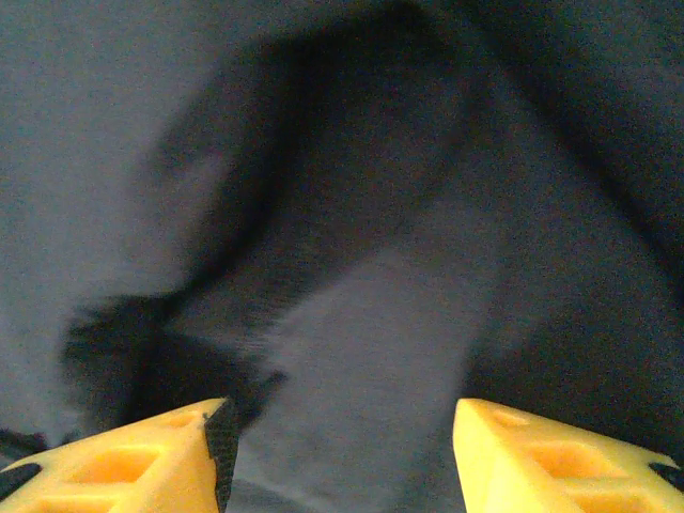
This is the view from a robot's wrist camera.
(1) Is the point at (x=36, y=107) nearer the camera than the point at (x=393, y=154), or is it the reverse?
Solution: It's the point at (x=393, y=154).
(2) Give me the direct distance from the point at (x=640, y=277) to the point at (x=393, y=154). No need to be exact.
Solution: I'd say 5cm.
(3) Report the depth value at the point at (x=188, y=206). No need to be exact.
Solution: Around 12cm.
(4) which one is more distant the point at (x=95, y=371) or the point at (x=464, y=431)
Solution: It's the point at (x=95, y=371).
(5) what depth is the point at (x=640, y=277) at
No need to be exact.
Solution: Approximately 8cm.
